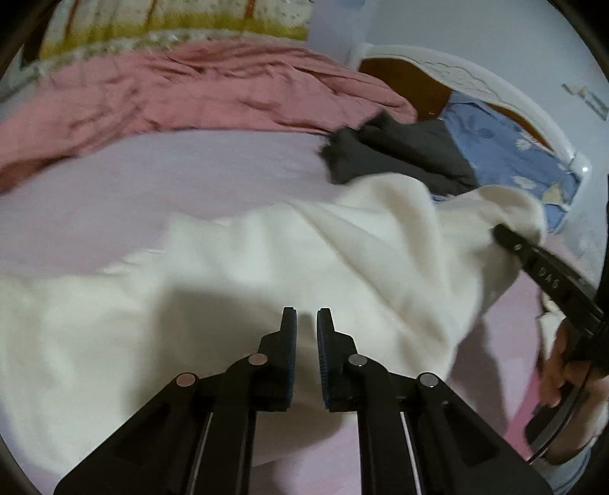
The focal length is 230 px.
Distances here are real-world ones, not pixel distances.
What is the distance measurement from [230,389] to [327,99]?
29.51 inches

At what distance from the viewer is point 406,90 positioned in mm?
915

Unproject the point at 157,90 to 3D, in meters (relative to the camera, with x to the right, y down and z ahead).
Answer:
(-0.378, -0.425, 0.404)

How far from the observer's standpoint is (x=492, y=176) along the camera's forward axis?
58.5 cm

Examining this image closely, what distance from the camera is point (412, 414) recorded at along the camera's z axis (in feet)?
0.19

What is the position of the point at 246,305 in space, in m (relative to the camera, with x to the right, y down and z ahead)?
(-0.033, 0.030, 0.132)

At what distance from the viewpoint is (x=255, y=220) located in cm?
15.9

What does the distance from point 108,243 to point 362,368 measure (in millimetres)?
288

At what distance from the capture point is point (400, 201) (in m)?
0.20

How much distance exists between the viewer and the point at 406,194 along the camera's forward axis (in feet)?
0.65

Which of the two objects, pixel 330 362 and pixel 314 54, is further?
pixel 314 54

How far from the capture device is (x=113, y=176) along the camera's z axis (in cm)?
29.1

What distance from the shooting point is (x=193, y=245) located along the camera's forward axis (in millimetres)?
146

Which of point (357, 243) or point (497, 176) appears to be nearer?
point (357, 243)

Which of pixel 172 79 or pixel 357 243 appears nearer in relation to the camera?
pixel 357 243

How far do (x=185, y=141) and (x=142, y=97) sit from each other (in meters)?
0.22

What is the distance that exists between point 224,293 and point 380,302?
0.327 ft
